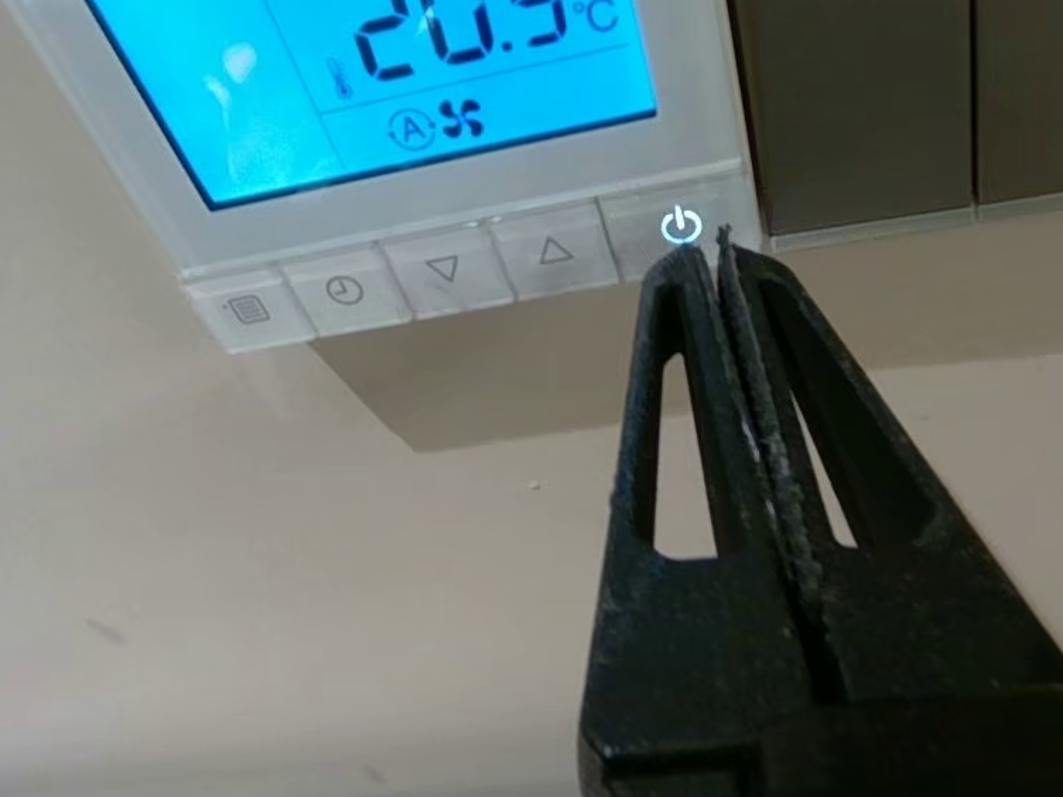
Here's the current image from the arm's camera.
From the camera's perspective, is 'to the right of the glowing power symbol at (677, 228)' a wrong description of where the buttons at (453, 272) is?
yes
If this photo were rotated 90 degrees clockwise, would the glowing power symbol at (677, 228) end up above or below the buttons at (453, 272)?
below
